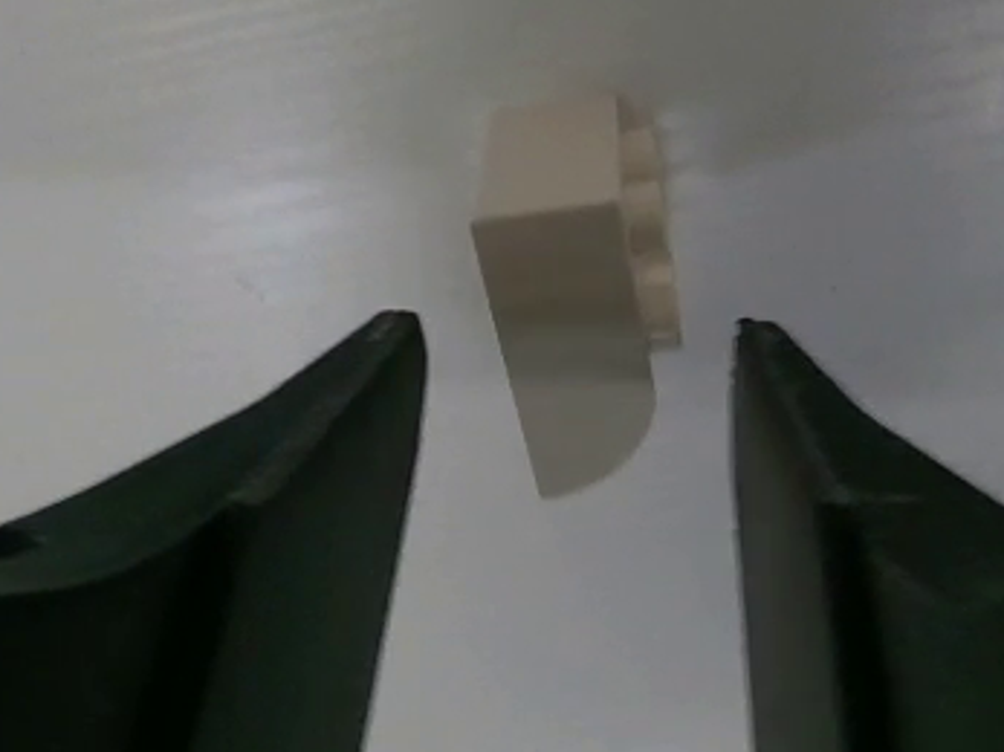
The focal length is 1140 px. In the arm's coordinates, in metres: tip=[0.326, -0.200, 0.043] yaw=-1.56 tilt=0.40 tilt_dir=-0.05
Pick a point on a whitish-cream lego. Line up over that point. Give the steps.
Whitish-cream lego: pixel (571, 258)
Going straight down, the gripper lands at: (558, 340)
Error right in the image ≈ 0.002 m
Error up in the image ≈ 0.013 m
Image right, in the arm's axes = (cos(yaw), sin(yaw)) = (cos(-1.56), sin(-1.56)) = (0.011, -1.000)
Image up, in the arm's axes = (-sin(yaw), cos(yaw)) = (1.000, 0.011)
Move = error right · image right + error up · image up = 0.002 · (0.011, -1.000) + 0.013 · (1.000, 0.011) = (0.013, -0.002) m
Target = tip + move = (0.326, -0.200) + (0.013, -0.002) = (0.339, -0.202) m
Distance to move = √(0.013² + (-0.002)²) = 0.013 m
Lined up before moving (within 0.02 m)? 0.013 < 0.02, so yes
